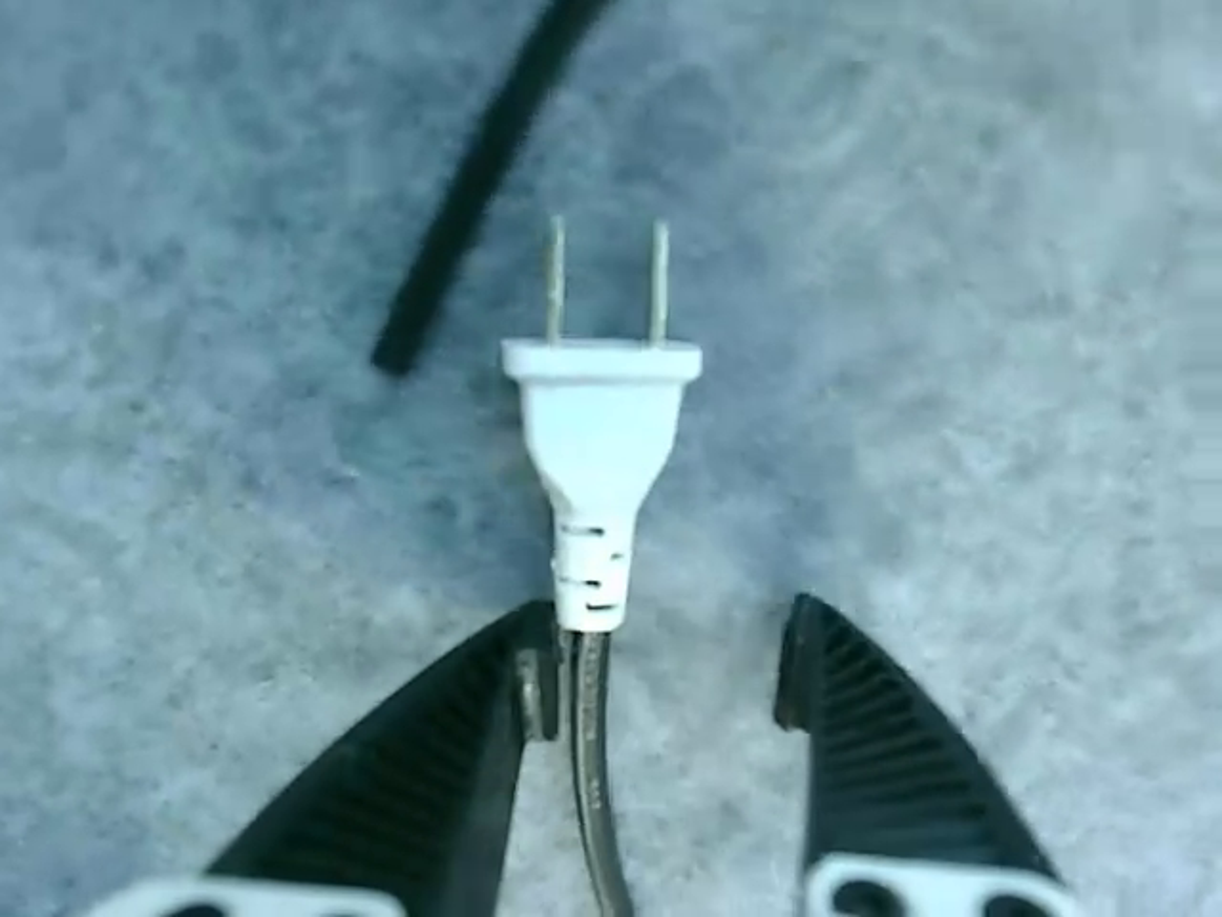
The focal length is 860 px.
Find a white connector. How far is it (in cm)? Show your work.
Location: (600, 400)
Endpoints: (525, 437), (680, 404)
Span in the image = √((680 - 525)² + (437 - 404)²) = 158 px
Real span ≈ 1.9 cm
Distance = focal length × real span / span in the image = 860 × 1.9 / 158 = 10.3 cm
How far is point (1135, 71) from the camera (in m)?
0.11
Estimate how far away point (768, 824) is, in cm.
14.2
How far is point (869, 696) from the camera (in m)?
0.10
